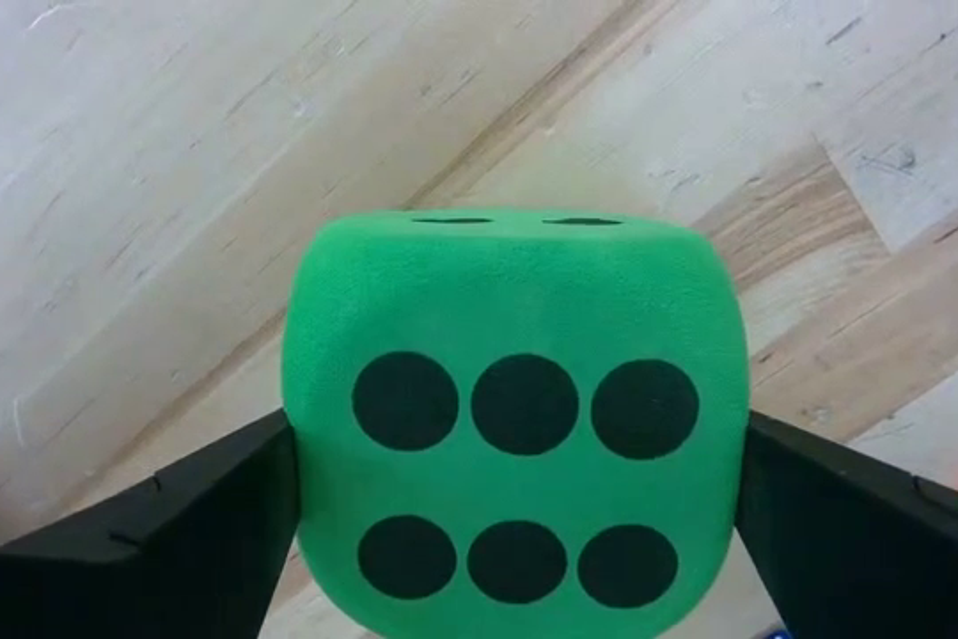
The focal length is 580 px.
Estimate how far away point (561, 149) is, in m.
0.154
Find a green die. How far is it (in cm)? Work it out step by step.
Position in the image: (518, 382)
Opposite edges: (295, 425), (744, 425)
Apparent size = 744 − 295 = 449 px
Actual size ≈ 7.2 cm
Depth = focal length × actual size / apparent size = 580 × 7.2 / 449 = 9.3 cm
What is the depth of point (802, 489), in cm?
8.1
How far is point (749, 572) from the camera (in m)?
0.191
